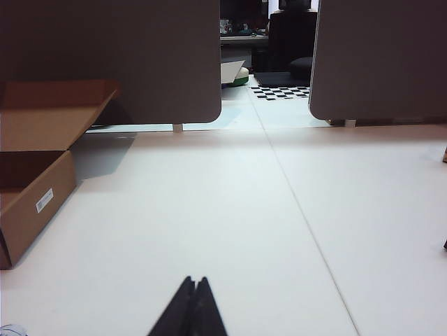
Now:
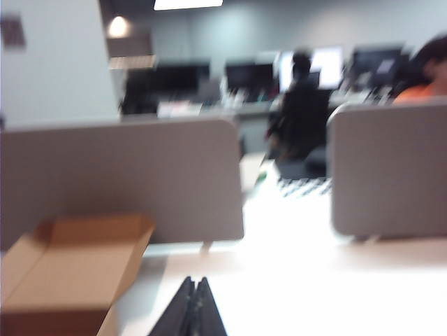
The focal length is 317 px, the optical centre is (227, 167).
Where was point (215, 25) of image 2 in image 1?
out of view
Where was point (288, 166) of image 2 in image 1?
[269, 76]
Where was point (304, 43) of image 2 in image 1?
out of view
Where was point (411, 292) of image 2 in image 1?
[385, 160]
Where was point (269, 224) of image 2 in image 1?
[245, 115]
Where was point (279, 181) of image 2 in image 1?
[257, 87]
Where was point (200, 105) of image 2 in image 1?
hidden
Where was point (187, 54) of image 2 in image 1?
out of view
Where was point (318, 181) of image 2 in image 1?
[298, 88]
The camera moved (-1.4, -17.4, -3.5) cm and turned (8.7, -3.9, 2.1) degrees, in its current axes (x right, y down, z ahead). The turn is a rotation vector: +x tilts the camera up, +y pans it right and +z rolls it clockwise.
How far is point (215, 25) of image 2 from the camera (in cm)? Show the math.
Match in image 1: out of view, so can't triangulate
Estimated depth ≈ 469.8 cm
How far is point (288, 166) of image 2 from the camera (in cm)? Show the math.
Match in image 1: (269, 76)
Lens distortion: small
With the camera's turn undone = (269, 76) rotated by (-8.7, 3.9, -2.1) degrees = (287, 124)
Shift in y = 124 − 166 = -42 px
Pixels from centre = 124 − 167 = -43 px
Depth = (focal length × move down − pixels from centre × move ahead) ÷ shift = (317 × (-17.4) − (-43) × (-3.5)) ÷ (-42) = (-5515.8 − 150.5) ÷ (-42) = -5666.3 ÷ (-42) = 134.9 cm
